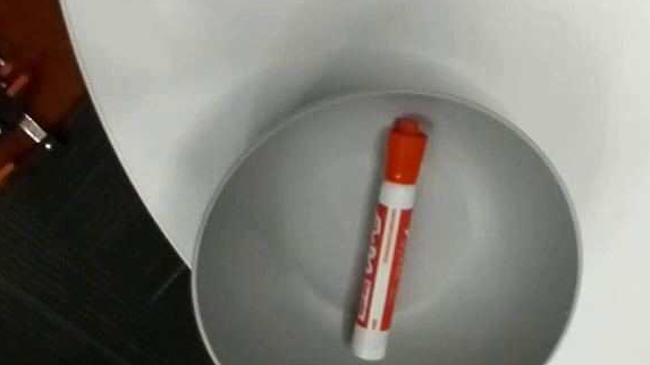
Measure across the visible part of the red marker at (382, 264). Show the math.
Actual span: about 12.3 cm
Edge pixels: (365, 358), (410, 119)
Apparent span = sqrt((410 - 365)^2 + (358 - 119)^2) = 243 px
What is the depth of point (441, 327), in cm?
43.2
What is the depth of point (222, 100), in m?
0.38
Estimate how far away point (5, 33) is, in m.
1.03
